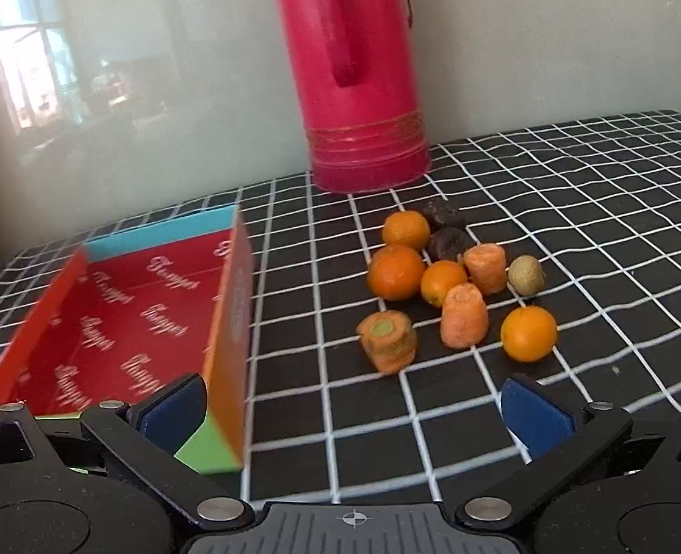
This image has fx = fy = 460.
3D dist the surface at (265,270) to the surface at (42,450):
32.8 cm
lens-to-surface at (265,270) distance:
39.4 cm
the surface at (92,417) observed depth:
8.6 cm
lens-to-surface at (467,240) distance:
32.9 cm
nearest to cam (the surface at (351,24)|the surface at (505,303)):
The surface at (505,303)
